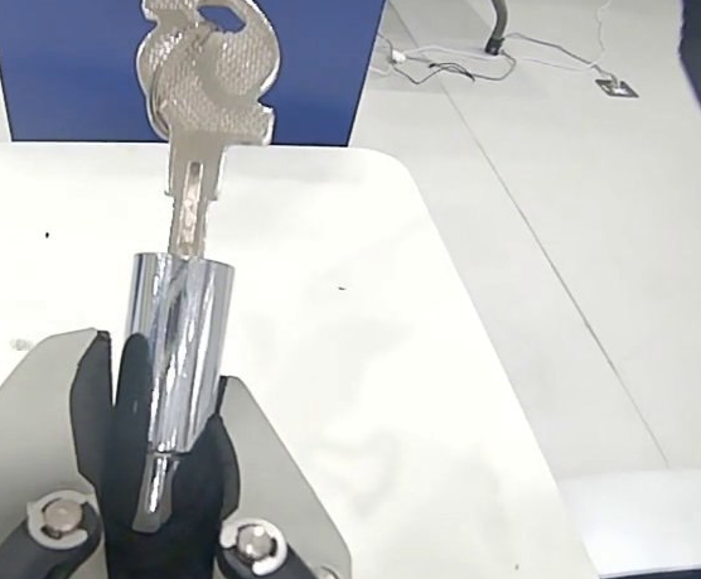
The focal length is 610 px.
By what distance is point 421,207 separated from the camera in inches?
25.81

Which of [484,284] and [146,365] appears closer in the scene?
[146,365]

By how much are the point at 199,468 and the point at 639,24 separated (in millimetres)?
3535

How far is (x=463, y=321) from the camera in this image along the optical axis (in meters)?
0.538

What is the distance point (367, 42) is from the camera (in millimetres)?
692

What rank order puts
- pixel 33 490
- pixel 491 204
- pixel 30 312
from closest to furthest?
pixel 33 490, pixel 30 312, pixel 491 204

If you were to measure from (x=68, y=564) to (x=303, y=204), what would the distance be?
22.18 inches

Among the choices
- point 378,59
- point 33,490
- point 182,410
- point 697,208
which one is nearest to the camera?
point 33,490

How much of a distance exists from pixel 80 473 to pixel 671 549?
78.9 cm

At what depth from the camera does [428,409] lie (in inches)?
18.01

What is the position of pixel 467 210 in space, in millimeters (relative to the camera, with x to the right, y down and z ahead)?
(303, -208, 1850)

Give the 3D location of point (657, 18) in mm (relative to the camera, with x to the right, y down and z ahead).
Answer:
(1330, -1189, 3301)

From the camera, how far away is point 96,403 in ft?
0.326

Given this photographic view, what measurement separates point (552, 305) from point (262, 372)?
4.230 feet

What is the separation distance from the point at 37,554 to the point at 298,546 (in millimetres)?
38

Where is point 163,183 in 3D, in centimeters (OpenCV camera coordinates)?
(-18.2, -10.8, 60.0)

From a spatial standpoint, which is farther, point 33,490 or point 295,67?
point 295,67

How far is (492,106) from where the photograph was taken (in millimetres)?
2334

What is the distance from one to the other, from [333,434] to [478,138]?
1.866 metres

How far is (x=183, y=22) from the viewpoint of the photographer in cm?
12.0

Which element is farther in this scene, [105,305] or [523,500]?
[105,305]

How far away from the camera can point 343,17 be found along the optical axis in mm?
670

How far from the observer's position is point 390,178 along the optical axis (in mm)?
683
